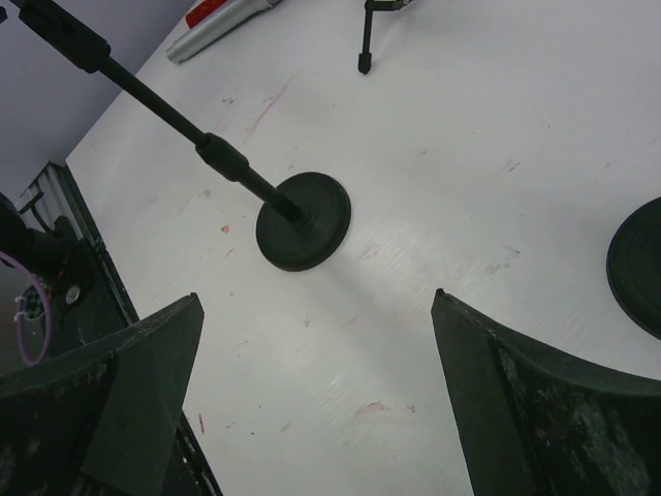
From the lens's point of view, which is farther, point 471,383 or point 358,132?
point 358,132

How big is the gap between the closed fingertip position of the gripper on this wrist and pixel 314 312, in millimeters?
241

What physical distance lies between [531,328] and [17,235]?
632 millimetres

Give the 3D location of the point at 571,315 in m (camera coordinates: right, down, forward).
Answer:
(0.169, 0.046, 0.285)

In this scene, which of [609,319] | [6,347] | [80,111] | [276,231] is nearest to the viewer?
[609,319]

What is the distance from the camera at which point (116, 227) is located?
23.80 inches

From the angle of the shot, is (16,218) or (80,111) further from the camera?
(80,111)

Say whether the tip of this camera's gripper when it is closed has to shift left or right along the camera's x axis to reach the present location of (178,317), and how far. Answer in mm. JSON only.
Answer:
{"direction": "left", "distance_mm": 42}

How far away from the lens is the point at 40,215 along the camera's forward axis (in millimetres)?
739

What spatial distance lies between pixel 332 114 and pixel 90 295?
1.378 feet

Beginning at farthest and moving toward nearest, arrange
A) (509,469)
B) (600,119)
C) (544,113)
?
(544,113) > (600,119) > (509,469)

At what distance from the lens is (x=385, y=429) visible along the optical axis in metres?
0.32

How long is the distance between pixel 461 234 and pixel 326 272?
0.13 meters

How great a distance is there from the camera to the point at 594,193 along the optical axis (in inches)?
12.06

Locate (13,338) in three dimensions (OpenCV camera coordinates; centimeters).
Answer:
(-49.7, 13.7, 62.3)

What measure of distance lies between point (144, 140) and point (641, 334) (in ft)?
2.27

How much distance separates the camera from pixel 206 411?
1.326 ft

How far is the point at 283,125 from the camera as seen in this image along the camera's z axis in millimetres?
507

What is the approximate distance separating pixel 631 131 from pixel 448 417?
26.0 centimetres

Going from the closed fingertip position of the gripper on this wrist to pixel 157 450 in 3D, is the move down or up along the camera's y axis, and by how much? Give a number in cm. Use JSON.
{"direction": "down", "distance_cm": 3.5}

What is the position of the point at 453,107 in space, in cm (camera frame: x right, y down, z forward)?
(11.8, -13.9, 39.6)

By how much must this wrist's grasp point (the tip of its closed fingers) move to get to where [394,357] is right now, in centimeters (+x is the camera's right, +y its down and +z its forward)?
(5.6, 6.8, 18.5)

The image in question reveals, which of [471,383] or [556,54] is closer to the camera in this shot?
[471,383]

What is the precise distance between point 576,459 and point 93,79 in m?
0.94

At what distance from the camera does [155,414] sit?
0.358 ft

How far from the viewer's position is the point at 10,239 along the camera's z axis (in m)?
0.54

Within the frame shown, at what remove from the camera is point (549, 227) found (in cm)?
31.3
